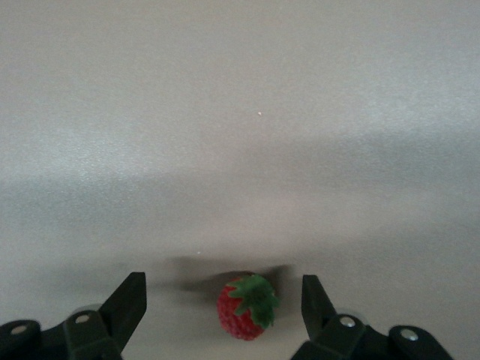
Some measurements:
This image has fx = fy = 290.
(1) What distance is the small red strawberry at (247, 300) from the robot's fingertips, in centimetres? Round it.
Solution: 2 cm
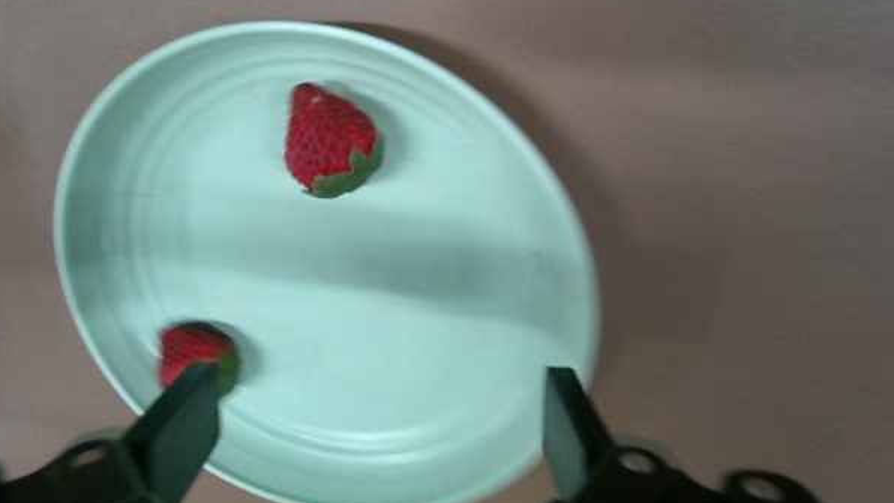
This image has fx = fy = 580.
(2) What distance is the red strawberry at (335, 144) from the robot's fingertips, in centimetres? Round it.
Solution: 8 cm
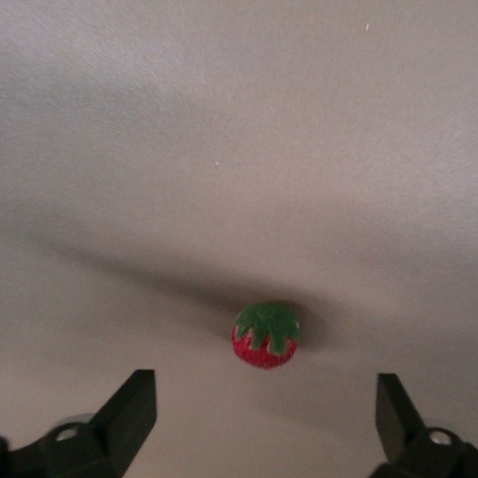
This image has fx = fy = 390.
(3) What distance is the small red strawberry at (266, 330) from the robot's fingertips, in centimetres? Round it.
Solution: 3 cm
